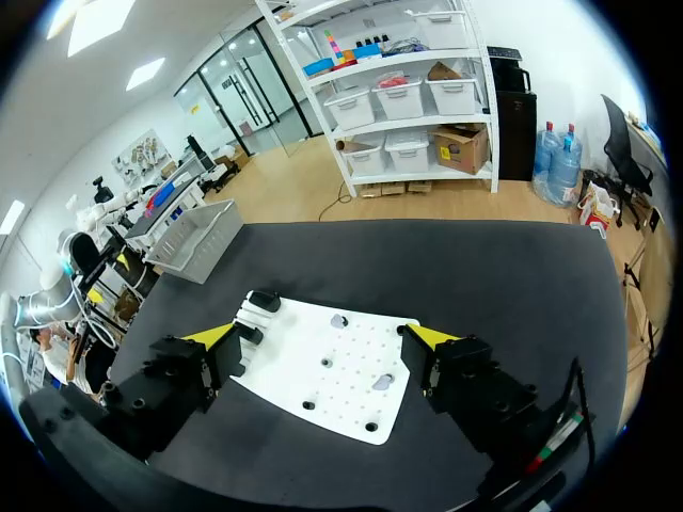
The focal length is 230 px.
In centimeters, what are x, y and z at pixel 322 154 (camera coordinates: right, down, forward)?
(-7.0, -122.7, 275.4)

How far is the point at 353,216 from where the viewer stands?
5.580 ft

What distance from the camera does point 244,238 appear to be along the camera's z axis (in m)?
0.553

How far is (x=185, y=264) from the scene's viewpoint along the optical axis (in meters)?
0.439

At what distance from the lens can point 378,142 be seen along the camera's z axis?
5.003 feet

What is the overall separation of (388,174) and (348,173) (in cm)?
32.1

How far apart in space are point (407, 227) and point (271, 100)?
3737 millimetres

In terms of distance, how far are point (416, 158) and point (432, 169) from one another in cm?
16.2

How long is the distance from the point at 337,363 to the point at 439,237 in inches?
9.45

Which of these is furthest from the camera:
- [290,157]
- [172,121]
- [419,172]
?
[172,121]

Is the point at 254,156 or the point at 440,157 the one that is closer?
the point at 440,157

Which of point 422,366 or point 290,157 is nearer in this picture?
point 422,366

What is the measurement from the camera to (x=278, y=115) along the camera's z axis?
324.6 cm

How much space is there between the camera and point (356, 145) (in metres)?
1.577

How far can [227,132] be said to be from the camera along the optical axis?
3.857 m

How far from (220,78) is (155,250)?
411.7 centimetres

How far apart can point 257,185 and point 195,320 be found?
2762mm

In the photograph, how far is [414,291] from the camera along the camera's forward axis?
28.6cm

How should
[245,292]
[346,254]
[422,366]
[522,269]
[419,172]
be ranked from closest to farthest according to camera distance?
1. [422,366]
2. [522,269]
3. [346,254]
4. [245,292]
5. [419,172]

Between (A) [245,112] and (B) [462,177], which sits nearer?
(B) [462,177]

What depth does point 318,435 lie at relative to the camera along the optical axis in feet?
0.650

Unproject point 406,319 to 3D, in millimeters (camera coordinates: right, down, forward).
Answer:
(96, 88, 259)

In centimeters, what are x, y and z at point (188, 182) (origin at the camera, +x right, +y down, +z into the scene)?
(-125.3, -59.0, 168.5)
